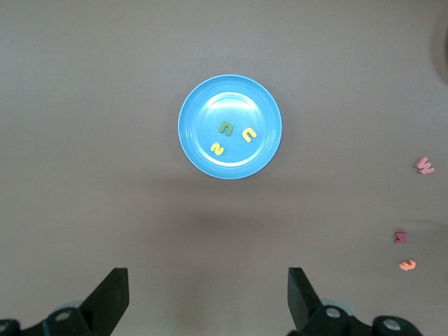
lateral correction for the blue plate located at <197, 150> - Left by 48 mm.
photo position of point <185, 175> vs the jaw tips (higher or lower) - Higher.
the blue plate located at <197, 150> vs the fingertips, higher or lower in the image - Higher.
